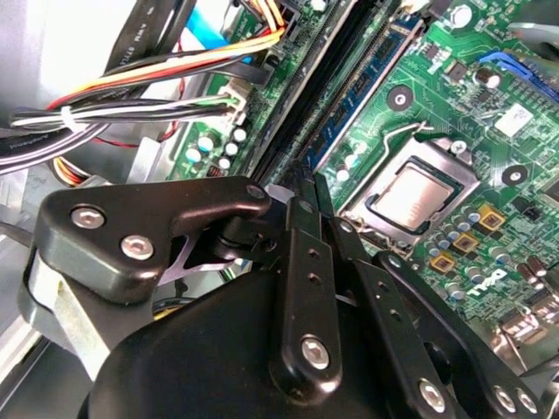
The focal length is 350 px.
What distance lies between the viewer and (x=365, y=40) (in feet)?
0.480

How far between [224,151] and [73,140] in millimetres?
67

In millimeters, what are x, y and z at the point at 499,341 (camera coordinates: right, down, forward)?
(151, 92, 233)

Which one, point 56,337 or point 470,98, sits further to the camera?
point 470,98

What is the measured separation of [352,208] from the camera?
0.629 feet

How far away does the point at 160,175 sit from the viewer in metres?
0.205

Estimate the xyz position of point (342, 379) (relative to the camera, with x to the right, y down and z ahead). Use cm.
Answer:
(1.3, 3.6, 7.1)

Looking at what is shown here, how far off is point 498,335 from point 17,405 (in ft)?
0.977

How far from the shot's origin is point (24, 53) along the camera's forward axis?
0.179 metres

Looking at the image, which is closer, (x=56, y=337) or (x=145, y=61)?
(x=56, y=337)

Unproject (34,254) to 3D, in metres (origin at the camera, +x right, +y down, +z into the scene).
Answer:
(-0.054, 0.011, 0.076)

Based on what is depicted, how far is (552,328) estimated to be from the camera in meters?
0.219

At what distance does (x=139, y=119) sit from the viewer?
0.126 meters

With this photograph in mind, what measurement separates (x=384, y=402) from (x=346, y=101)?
0.422 feet

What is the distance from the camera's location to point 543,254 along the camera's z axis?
0.201 meters

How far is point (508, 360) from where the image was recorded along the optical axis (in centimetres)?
22.3

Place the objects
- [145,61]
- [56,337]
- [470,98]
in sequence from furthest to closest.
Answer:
1. [470,98]
2. [145,61]
3. [56,337]

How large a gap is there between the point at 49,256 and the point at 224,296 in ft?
0.124

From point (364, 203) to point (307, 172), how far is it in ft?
0.143

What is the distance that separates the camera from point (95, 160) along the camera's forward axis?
20.7 cm

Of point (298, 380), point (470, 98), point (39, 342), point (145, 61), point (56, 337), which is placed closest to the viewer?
point (298, 380)

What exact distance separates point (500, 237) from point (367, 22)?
0.468 ft
